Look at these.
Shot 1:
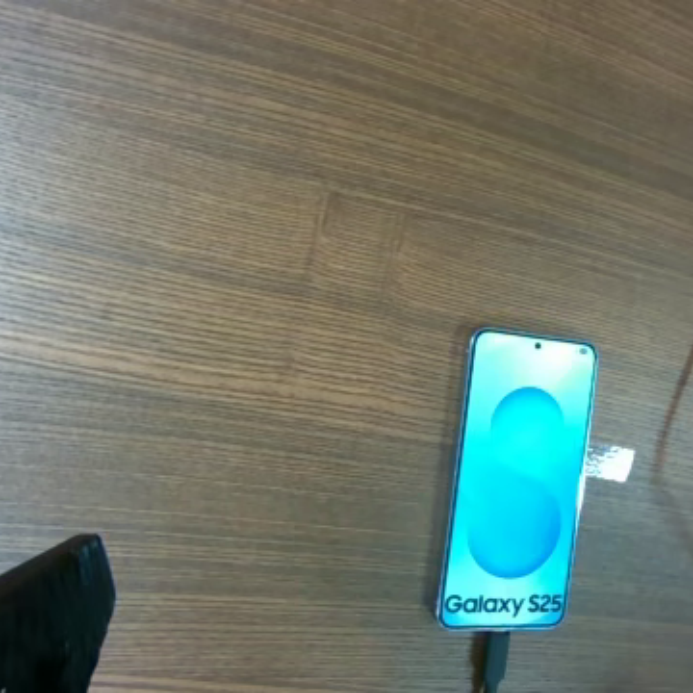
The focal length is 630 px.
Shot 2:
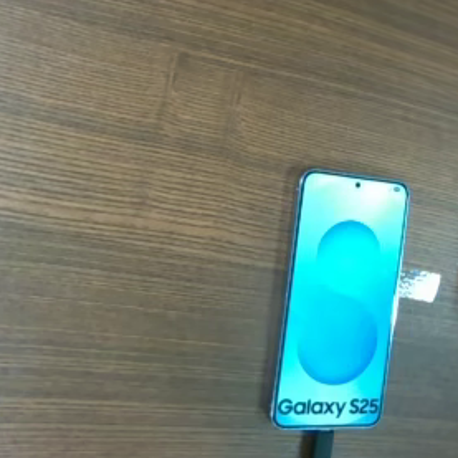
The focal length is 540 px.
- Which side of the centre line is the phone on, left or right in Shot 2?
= right
